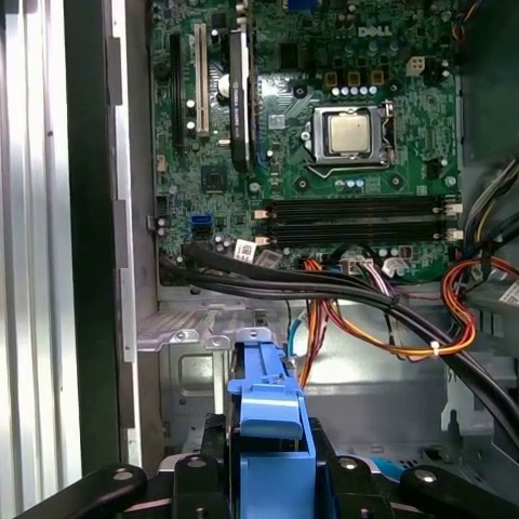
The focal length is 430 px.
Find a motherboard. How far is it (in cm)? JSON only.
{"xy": [306, 121], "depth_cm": 34.3}
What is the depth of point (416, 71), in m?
0.335
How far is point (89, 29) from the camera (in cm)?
19.3
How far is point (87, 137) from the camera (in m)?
0.193
